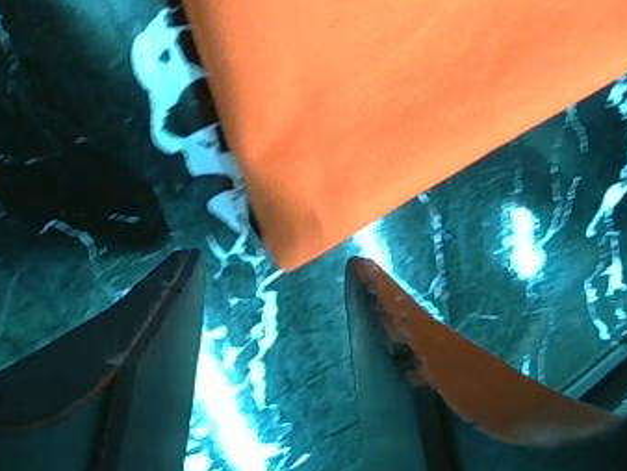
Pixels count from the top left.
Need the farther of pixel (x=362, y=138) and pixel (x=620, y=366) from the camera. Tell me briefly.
Probably pixel (x=620, y=366).

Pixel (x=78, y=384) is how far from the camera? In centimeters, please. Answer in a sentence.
Pixel (x=78, y=384) sits about 8.1cm away.

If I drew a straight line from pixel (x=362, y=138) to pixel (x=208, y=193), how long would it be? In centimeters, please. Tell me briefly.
~3.5cm

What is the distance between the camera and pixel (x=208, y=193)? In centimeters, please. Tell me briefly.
15.5cm or so.

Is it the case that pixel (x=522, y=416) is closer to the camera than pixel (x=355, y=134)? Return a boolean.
True

